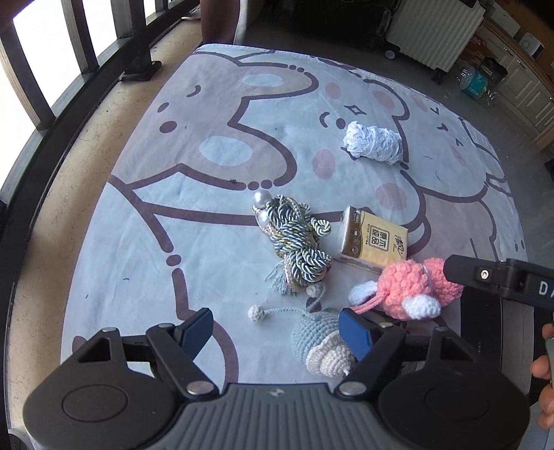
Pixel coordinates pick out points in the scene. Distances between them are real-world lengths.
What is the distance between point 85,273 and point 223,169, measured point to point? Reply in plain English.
The vector from point 85,273 to point 223,169 has a length of 19.4 centimetres.
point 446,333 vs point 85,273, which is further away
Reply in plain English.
Between point 446,333 and point 85,273, the greater distance from the camera belongs to point 85,273.
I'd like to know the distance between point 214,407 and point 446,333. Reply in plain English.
Measured point to point, point 214,407 and point 446,333 are 8.5 centimetres apart.
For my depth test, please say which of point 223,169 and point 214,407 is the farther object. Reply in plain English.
Of point 223,169 and point 214,407, the more remote from the camera is point 223,169.
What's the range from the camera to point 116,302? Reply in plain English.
The z-distance from the camera to point 116,302 is 21.6 centimetres.
